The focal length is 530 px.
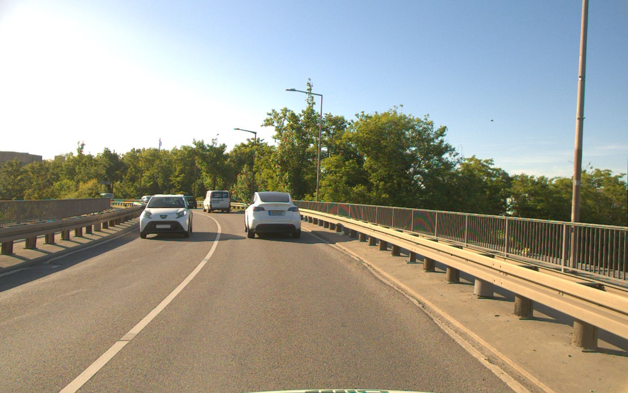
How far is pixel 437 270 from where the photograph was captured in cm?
1045

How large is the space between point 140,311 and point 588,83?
30.7 ft

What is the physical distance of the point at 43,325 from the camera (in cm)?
623

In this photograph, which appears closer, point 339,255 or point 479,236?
point 339,255

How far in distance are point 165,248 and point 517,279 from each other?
1169 centimetres

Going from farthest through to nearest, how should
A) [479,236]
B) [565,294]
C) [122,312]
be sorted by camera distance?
[479,236] > [122,312] > [565,294]

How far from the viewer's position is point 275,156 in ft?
153

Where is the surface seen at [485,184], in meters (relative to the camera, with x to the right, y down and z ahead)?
(14.35, -0.72, 45.63)

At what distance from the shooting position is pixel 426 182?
41506 millimetres

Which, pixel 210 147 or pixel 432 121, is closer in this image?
pixel 432 121

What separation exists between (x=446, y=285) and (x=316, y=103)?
131 feet

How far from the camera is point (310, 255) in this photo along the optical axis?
13871 mm

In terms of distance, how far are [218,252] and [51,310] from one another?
7.34 m

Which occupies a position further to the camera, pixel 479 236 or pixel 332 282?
pixel 479 236

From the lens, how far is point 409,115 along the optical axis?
4245 centimetres

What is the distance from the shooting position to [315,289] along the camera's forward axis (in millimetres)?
8767

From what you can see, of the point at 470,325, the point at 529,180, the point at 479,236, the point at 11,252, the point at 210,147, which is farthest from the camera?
the point at 210,147

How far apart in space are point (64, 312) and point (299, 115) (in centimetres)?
3955

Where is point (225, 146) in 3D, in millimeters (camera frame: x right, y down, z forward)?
(-11508, -5486, 64675)

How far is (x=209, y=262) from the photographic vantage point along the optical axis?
12.2 m

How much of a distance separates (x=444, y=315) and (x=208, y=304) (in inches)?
129

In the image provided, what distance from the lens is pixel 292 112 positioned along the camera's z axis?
2064 inches

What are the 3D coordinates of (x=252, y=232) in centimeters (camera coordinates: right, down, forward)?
(-230, 130, 1831)
